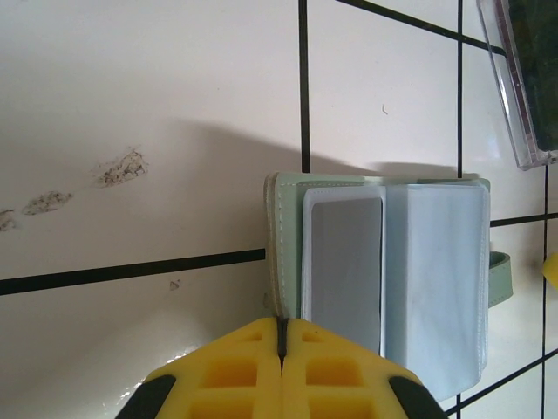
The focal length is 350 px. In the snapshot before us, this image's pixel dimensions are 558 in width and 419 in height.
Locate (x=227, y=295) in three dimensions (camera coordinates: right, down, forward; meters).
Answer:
(-0.017, 0.029, 0.118)

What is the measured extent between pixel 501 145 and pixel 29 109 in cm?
22.9

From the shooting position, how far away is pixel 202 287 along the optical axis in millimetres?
114

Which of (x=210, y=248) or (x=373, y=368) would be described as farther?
(x=210, y=248)

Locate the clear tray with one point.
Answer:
(503, 87)

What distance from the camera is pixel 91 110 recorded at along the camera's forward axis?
0.096m

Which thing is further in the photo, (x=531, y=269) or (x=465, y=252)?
(x=531, y=269)

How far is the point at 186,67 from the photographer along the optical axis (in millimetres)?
108

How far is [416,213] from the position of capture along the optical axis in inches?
5.18

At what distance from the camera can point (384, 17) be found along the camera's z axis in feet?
0.494

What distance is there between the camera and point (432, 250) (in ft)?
0.457

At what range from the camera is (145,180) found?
4.07 inches

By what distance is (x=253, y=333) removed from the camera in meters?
0.081

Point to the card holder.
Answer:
[285, 244]

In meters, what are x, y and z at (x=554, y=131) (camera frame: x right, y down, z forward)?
(0.155, -0.045, 0.191)

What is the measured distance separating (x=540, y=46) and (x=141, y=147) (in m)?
0.208

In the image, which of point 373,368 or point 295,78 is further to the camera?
point 295,78

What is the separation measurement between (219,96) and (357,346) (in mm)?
86

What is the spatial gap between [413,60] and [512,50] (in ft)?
0.258
